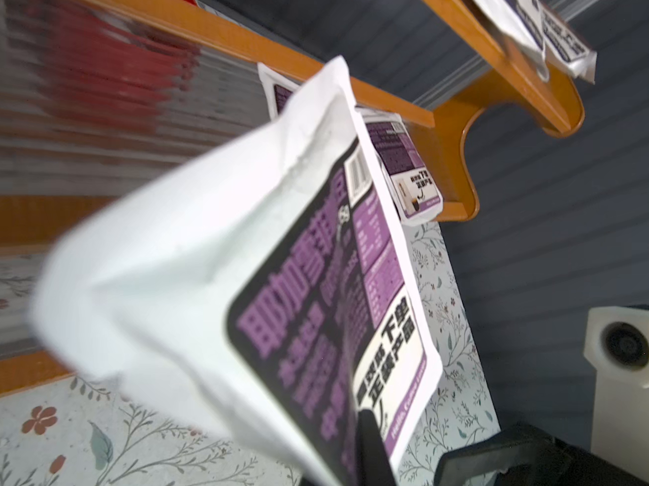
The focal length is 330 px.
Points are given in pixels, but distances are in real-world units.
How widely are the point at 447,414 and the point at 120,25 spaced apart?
0.585m

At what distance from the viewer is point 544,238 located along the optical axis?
63.6cm

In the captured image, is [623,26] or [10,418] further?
[623,26]

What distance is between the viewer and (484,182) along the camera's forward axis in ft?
2.348

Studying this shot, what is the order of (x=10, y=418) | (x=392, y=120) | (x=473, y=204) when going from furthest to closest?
(x=473, y=204), (x=392, y=120), (x=10, y=418)

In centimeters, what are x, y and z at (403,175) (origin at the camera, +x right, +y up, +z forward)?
(7.8, 6.2, 32.1)

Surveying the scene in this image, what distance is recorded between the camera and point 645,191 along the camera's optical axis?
53.0 cm

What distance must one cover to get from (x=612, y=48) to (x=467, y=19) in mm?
646

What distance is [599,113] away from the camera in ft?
1.862

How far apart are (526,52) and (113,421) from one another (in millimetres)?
345

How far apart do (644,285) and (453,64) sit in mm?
536

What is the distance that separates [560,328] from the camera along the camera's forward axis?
24.17 inches

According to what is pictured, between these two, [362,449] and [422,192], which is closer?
[362,449]

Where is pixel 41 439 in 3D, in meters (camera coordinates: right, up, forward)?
(-0.184, -0.120, 0.232)

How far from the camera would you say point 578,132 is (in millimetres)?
591

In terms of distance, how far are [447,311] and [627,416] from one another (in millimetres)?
483

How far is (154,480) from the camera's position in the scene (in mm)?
263

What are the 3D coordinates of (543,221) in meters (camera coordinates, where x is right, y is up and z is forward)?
(0.437, 0.040, 0.637)

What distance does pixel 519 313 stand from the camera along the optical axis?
0.665 meters

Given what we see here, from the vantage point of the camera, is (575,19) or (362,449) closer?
(362,449)

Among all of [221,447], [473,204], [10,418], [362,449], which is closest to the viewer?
[362,449]

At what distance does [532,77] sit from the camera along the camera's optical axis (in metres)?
0.220

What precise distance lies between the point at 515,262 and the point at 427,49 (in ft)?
1.468
